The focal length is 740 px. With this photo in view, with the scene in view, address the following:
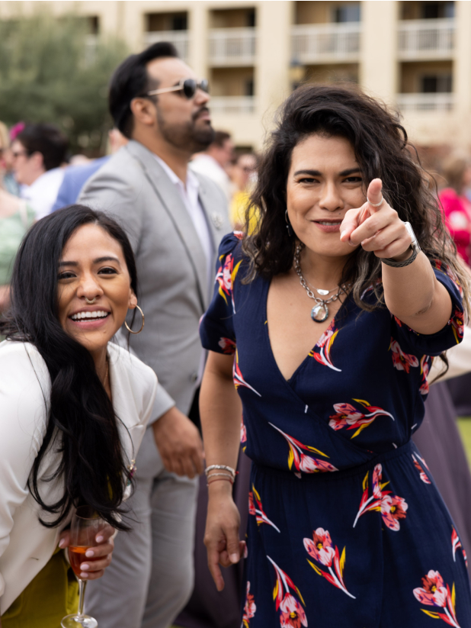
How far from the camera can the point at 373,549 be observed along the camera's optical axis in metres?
1.80

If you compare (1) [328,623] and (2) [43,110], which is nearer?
(1) [328,623]

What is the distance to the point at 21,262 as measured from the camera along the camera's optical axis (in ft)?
6.40

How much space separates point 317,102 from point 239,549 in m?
1.24

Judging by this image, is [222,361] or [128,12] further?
[128,12]

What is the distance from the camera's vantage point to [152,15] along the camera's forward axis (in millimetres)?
30750

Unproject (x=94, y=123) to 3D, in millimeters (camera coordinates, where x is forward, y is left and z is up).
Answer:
(23047, 4420, 5933)

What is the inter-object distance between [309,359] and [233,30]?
30436mm

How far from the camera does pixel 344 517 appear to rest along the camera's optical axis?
6.01ft

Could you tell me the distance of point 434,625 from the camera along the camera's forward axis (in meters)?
1.76

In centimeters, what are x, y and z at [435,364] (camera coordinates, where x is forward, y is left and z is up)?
(247, -67, -17)

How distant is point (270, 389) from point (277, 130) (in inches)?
27.9

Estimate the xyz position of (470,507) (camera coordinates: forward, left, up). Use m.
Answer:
(3.36, -1.07, -0.88)

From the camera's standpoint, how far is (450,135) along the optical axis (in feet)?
81.6

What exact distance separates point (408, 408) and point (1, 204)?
9.02 feet

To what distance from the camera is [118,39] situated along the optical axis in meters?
24.8

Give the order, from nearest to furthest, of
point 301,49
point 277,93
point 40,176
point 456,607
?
point 456,607
point 277,93
point 40,176
point 301,49

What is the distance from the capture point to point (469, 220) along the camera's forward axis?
6.44 metres

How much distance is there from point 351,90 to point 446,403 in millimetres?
2023

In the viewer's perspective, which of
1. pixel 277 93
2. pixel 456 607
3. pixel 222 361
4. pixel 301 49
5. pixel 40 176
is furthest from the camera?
pixel 301 49

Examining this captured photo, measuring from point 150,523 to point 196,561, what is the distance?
0.53m

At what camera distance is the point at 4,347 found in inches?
71.6
